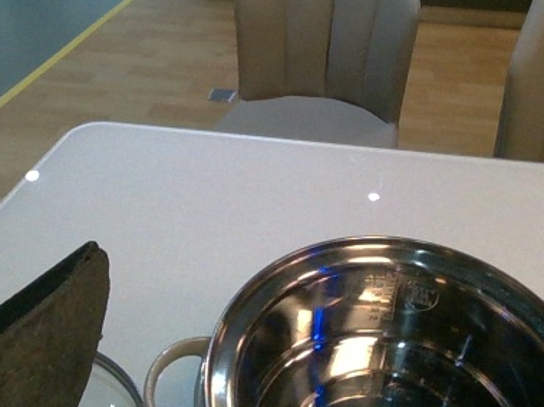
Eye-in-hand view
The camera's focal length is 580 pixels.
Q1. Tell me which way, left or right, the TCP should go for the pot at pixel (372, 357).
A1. Right

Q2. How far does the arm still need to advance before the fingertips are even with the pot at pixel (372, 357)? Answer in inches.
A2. 8.6 inches

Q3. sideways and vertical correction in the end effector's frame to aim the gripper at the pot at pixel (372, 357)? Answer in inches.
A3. 2.1 inches to the right, 11.3 inches down

